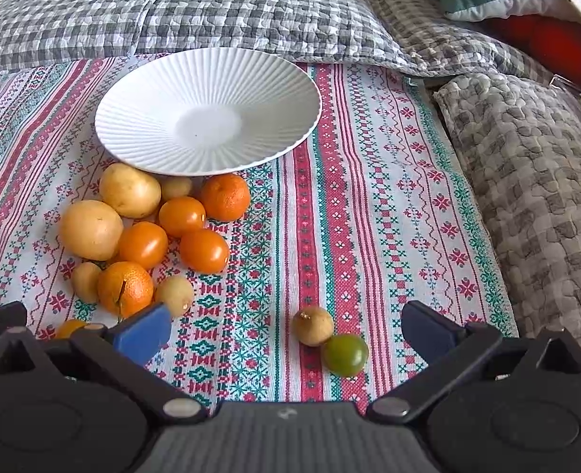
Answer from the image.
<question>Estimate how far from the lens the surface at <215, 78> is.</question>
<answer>360 millimeters.</answer>
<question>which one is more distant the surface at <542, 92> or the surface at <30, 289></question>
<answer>The surface at <542, 92>.</answer>
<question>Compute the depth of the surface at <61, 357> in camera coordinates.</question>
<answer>73 millimeters.</answer>
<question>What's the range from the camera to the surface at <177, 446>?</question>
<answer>47 millimeters.</answer>
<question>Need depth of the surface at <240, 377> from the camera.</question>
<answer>204 millimeters.</answer>
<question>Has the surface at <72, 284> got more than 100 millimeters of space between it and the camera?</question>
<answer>Yes.</answer>
